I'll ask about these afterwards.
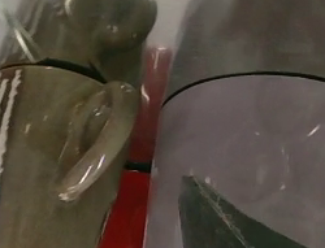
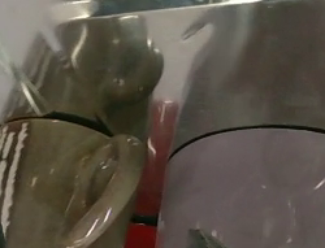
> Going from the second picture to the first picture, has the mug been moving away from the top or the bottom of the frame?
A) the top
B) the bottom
B)
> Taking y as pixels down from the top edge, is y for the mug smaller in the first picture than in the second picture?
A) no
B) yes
B)
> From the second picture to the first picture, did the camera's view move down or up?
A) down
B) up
A)
